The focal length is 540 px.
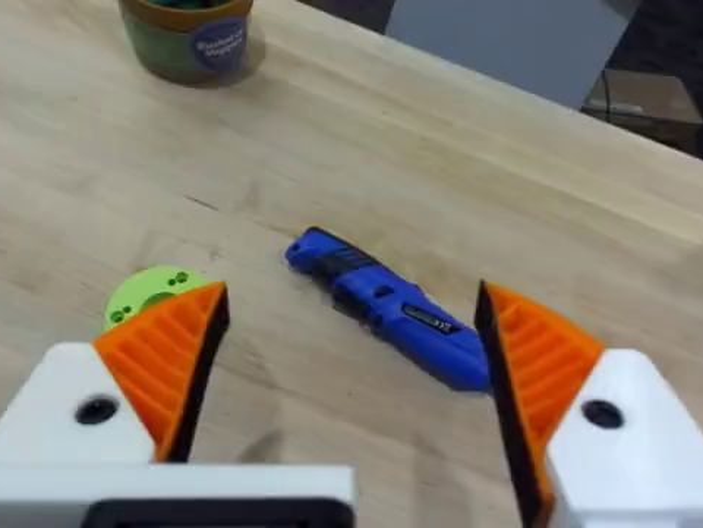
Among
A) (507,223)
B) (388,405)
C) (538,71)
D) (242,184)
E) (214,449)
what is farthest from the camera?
(538,71)

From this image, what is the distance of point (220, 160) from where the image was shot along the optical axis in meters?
0.530

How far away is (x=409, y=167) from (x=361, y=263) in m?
0.156

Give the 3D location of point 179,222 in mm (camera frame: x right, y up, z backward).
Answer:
(-159, 39, -492)

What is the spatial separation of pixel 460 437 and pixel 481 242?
195 mm

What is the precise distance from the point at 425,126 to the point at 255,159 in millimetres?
196

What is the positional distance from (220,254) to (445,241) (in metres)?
0.220

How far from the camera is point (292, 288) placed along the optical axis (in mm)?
484

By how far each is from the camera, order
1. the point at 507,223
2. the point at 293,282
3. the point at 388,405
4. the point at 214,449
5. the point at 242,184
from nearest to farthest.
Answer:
the point at 214,449, the point at 388,405, the point at 293,282, the point at 242,184, the point at 507,223

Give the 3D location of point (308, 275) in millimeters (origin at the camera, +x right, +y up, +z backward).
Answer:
(-40, -10, -493)

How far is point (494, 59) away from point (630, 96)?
2.187ft

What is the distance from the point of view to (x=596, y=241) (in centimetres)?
57.3

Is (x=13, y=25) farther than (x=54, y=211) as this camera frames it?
Yes

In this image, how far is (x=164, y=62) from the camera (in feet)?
1.776

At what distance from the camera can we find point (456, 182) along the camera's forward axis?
0.573 m

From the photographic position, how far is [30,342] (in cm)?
42.1

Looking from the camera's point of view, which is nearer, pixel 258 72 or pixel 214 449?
pixel 214 449

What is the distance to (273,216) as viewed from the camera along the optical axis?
51.3 cm

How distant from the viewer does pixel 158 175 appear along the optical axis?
509 mm

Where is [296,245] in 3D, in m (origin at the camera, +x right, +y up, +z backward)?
(-0.049, 0.016, -0.471)

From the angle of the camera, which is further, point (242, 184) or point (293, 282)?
point (242, 184)

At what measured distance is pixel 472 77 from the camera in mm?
650

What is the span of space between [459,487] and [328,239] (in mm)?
231
